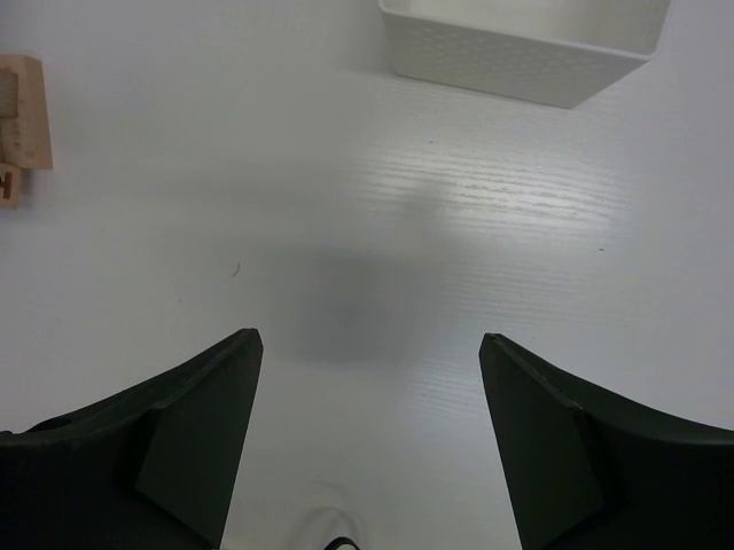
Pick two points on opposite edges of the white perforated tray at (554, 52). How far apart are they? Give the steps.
Actual size ~ 12.8 cm
Opposite edges: (391, 53), (654, 53)
Size in pixels = 654 - 391 = 263 px
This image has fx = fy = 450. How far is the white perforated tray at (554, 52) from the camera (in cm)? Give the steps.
Depth = focal length * actual size / size in pixels = 450 * 12.8 / 263 = 21.9 cm
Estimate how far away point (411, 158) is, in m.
0.30
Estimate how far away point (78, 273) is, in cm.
33.9
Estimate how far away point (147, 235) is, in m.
0.33
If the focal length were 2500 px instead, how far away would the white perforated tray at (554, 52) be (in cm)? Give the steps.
Depth = focal length * actual size / size in pixels = 2500 * 12.8 / 263 = 121.7 cm
